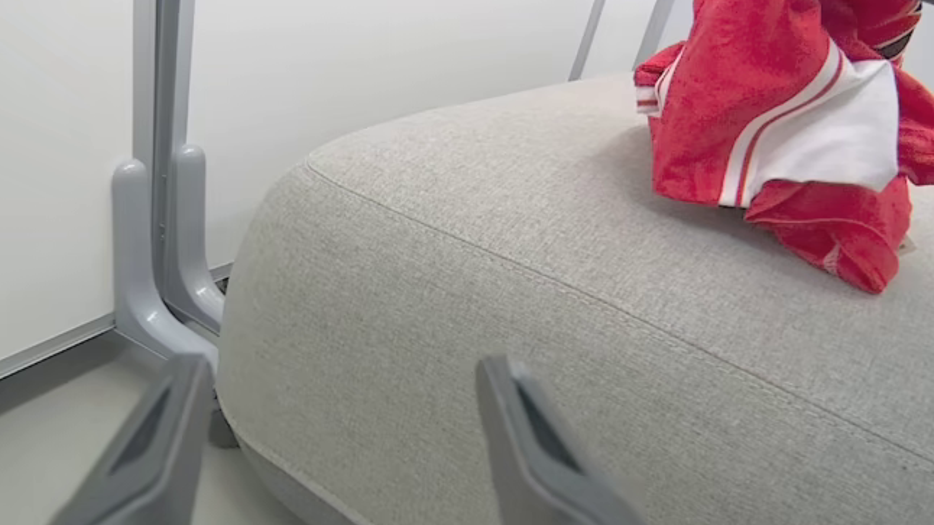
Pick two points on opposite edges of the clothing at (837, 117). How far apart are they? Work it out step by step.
Real size ≈ 15.4 cm
Opposite edges: (695, 17), (931, 184)
Size in the image = √((931 - 695)² + (184 - 17)²) = 289 px
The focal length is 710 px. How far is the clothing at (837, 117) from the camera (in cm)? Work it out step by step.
Distance = focal length · real size / size in the image = 710 · 15.4 / 289 = 37.8 cm
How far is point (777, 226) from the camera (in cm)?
38.8
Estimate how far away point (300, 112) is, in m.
0.839
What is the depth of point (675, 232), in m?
0.400
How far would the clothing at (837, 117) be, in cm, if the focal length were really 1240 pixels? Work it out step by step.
Distance = focal length · real size / size in the image = 1240 · 15.4 / 289 = 66.1 cm
